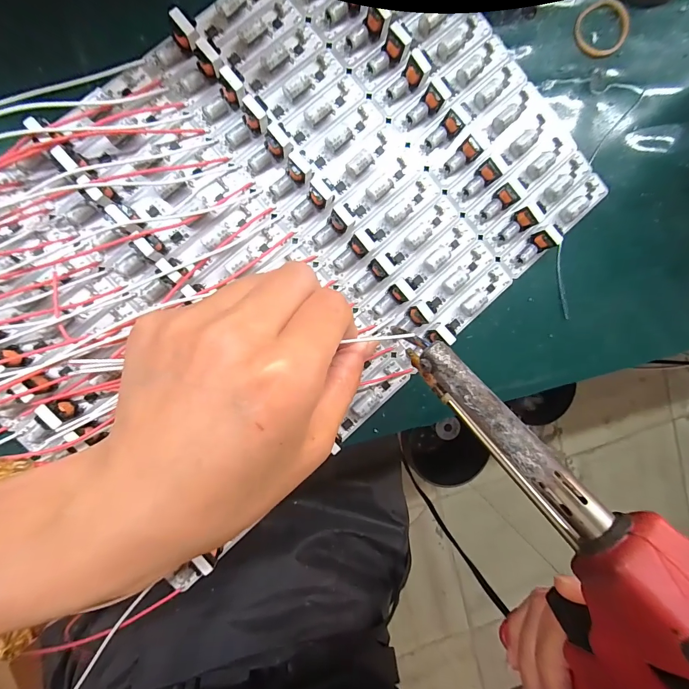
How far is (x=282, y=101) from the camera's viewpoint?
17.0 cm

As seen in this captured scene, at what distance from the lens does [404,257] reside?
18.1 cm

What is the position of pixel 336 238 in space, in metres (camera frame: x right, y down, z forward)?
(-0.003, -0.053, 0.176)

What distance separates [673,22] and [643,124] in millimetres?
65

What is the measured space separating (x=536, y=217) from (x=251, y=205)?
142 mm

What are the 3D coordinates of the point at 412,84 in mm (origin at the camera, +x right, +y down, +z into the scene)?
(34, -130, 174)

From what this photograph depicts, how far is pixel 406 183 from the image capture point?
179 mm

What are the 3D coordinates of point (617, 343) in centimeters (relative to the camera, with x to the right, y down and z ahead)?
(15.5, -0.1, 19.7)

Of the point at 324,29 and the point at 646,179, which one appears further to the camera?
the point at 646,179

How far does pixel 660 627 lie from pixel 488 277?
0.477 ft

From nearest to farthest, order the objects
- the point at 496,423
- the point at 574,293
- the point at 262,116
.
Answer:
1. the point at 496,423
2. the point at 262,116
3. the point at 574,293

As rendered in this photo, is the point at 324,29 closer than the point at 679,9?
Yes

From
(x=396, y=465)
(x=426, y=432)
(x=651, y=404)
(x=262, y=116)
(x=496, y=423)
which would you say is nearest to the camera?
(x=496, y=423)

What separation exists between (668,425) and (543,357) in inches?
50.87

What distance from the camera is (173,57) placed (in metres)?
0.16

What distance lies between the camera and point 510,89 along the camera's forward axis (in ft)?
0.60

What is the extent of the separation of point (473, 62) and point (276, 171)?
0.11m

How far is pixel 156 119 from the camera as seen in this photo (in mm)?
164

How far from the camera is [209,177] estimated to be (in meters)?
0.17

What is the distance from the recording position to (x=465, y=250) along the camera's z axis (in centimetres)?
18.4

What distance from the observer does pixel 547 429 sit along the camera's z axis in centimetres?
100.6

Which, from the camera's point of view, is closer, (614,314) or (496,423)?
(496,423)

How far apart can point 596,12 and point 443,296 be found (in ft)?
0.61
